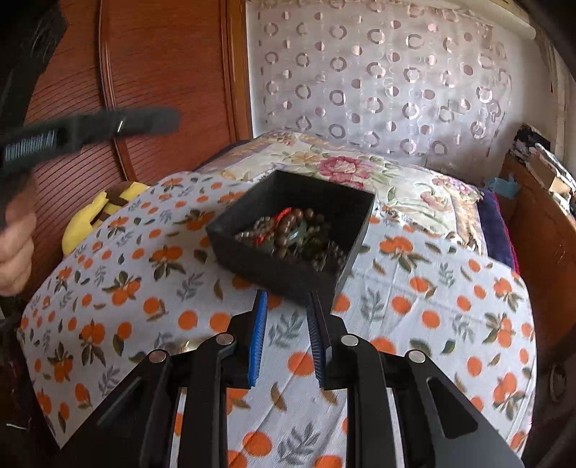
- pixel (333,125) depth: 69.5 inches.
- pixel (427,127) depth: 53.8 inches.
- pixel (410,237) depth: 9.8 inches.
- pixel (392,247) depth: 9.4 inches.
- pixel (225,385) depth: 2.4 inches.
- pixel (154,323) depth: 6.9 inches.
